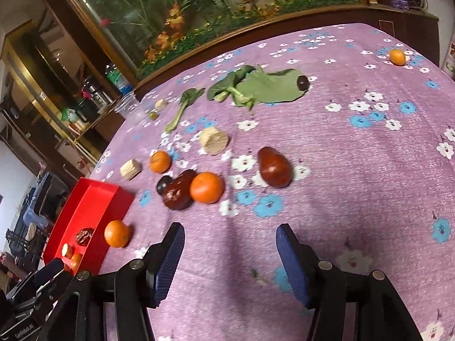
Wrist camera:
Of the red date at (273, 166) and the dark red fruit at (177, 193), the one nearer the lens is the red date.
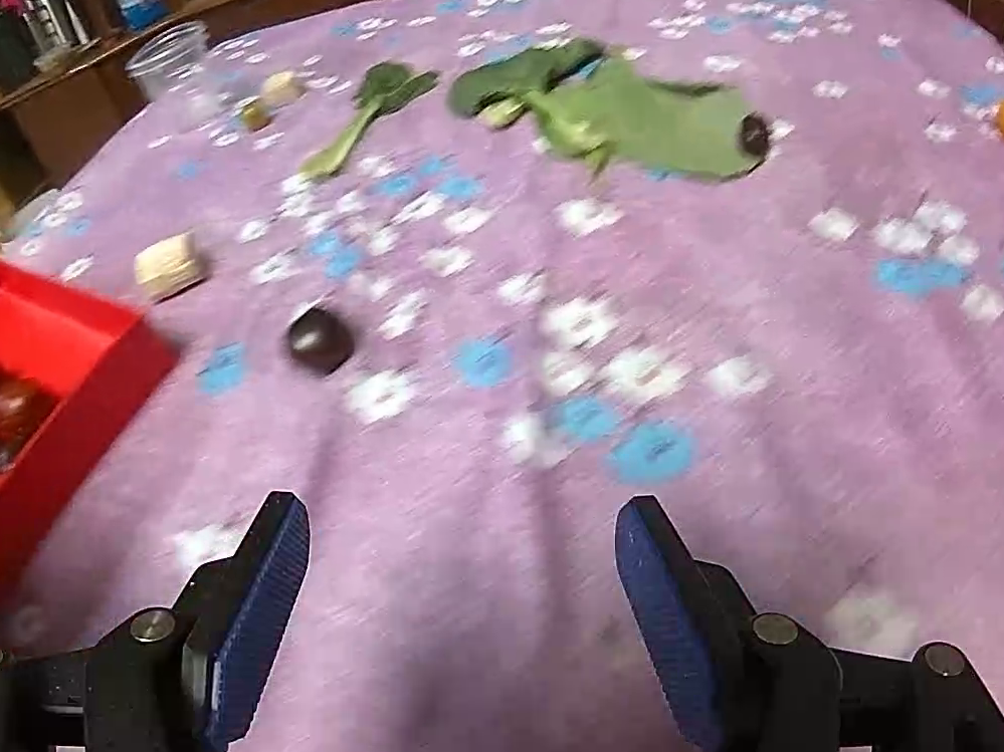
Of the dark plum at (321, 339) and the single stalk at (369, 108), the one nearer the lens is the dark plum.
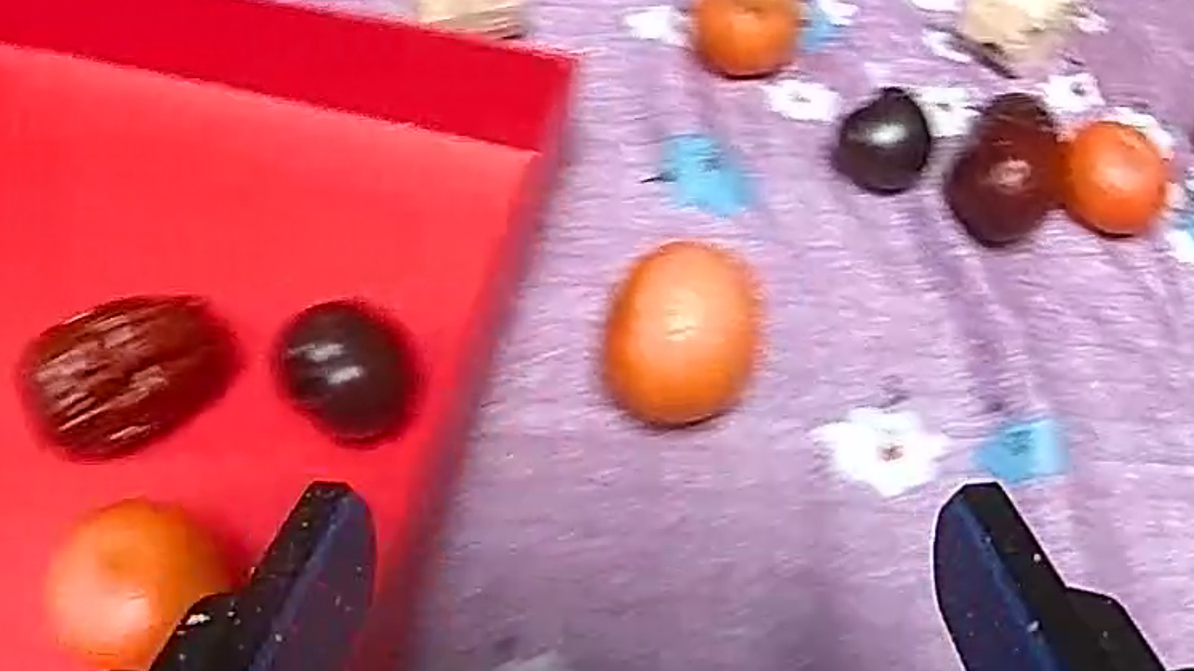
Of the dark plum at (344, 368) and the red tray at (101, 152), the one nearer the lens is the dark plum.
